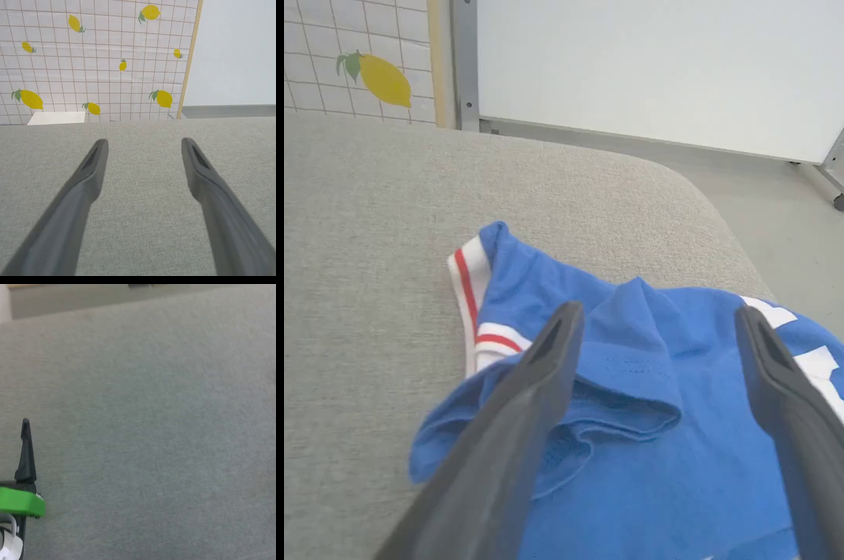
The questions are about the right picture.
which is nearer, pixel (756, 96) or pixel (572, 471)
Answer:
Pixel (572, 471).
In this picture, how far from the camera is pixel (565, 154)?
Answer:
Roughly 37 centimetres.
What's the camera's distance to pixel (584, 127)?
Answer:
Roughly 97 centimetres.
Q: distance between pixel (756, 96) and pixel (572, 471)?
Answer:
Roughly 108 centimetres.
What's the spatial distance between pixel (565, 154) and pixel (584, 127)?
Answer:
Roughly 66 centimetres.
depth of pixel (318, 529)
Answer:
Roughly 15 centimetres.
